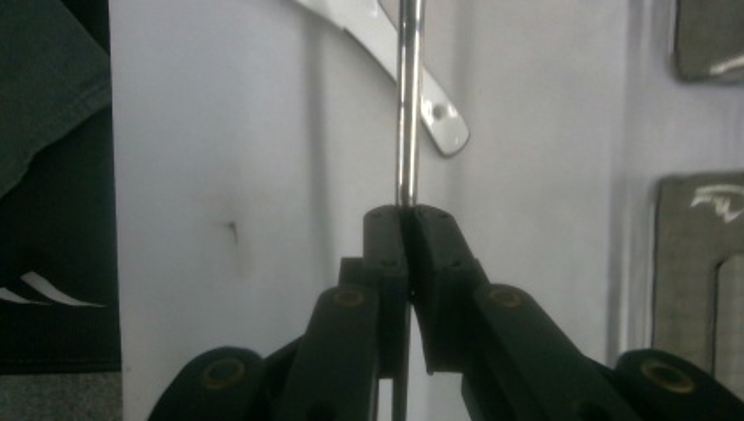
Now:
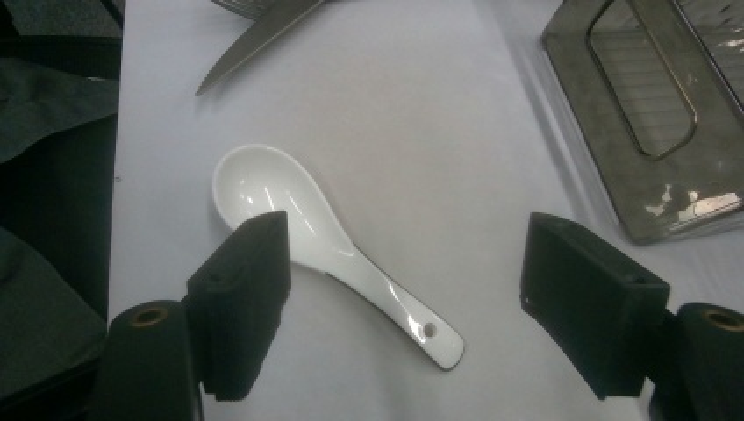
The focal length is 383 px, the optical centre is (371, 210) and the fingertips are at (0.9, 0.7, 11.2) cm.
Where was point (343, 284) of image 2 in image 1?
[360, 45]
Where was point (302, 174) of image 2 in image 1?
out of view
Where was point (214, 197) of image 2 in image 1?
out of view
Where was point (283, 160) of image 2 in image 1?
out of view
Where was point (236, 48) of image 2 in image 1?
out of view
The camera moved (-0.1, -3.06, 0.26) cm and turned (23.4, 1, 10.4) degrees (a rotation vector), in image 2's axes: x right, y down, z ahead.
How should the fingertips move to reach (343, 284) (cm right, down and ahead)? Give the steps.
Match in image 1: (360, 45)
Lens distortion: small
With the camera's turn undone = (360, 45) rotated by (-23.4, -1, -10.4) degrees = (341, 215)
Parallax in y = 215 - 284 = -69 px
Pixels from centre = 215 - 210 = 5 px
Depth = (focal length * move down - pixels from centre * move ahead) / parallax = (383 * (-3.06) - 5 * 0.26) / (-69) = (-1171.98 - 1.3) / (-69) = -1173.28 / (-69) = 17.0 cm
Right of the camera = (x - centre x) * depth / focal length = (343 - 371) * 17.0 / 383 = -1.2 cm
Down from the camera = (y - centre y) * depth / focal length = (284 - 210) * 17.0 / 383 = 3.3 cm
Offset = (right, down, depth) - fingertips = (-1.2, 3.3, 17.0) - (0.9, 0.7, 11.2) = (-2.1, 2.6, 5.8) cm
If I closed now, would that point be between the fingertips? no
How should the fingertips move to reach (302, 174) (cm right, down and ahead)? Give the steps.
Match in image 1: out of view, so can't triangulate
Estimated depth: about 17.7 cm
Right of the camera = (x - centre x) * depth / focal length = (302 - 371) * 17.7 / 383 = -3.2 cm
Down from the camera = (y - centre y) * depth / focal length = (174 - 210) * 17.7 / 383 = -1.7 cm
Offset = (right, down, depth) - fingertips = (-3.2, -1.7, 17.7) - (0.9, 0.7, 11.2) = (-4.1, -2.4, 6.5) cm
If I closed now, would that point be between the fingertips? no
